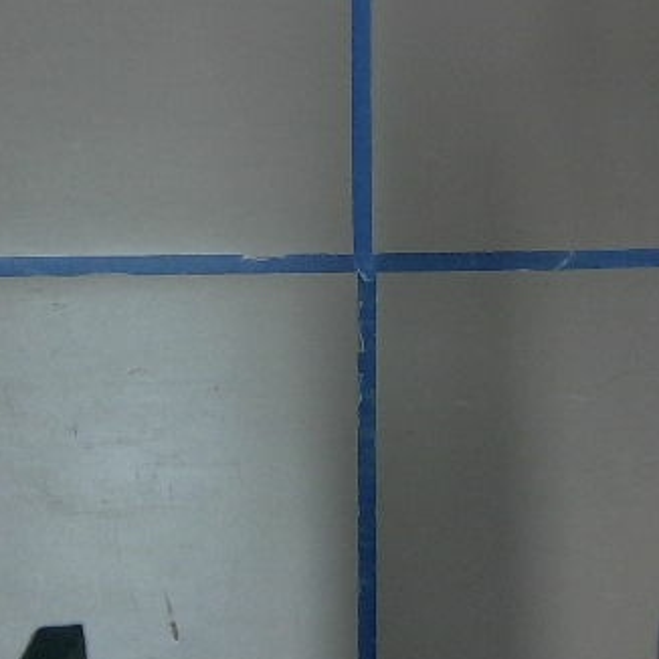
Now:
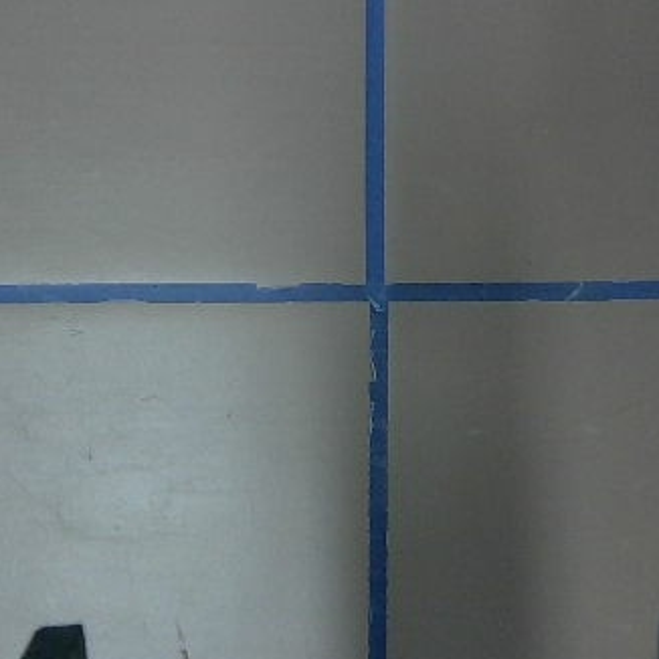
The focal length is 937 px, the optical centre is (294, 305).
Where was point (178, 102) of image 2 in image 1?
[161, 69]
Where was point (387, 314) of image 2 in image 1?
[375, 284]
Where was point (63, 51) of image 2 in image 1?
[42, 17]
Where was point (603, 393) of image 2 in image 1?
[593, 362]
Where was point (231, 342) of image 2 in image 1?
[217, 314]
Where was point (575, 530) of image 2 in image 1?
[565, 500]
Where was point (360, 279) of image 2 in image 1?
[348, 250]
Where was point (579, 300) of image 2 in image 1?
[569, 268]
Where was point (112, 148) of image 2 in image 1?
[93, 117]
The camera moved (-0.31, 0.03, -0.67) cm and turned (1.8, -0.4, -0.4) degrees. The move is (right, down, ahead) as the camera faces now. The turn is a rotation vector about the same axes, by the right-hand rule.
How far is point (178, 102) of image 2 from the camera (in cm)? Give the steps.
Same point in image 1: (161, 69)
Lens distortion: small
Corrected for the turn = (161, 69) rotated by (-1.8, 0.4, 0.4) degrees = (170, 99)
Shift in x = 170 - 178 = -8 px, too small to triangulate
Depth ≈ 48.4 cm
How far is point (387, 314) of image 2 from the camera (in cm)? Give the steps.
Same point in image 1: (375, 284)
Lens distortion: small
Corrected for the turn = (375, 284) rotated by (-1.8, 0.4, 0.4) degrees = (382, 314)
Shift in x = 382 - 387 = -5 px, too small to triangulate
Depth ≈ 49.1 cm
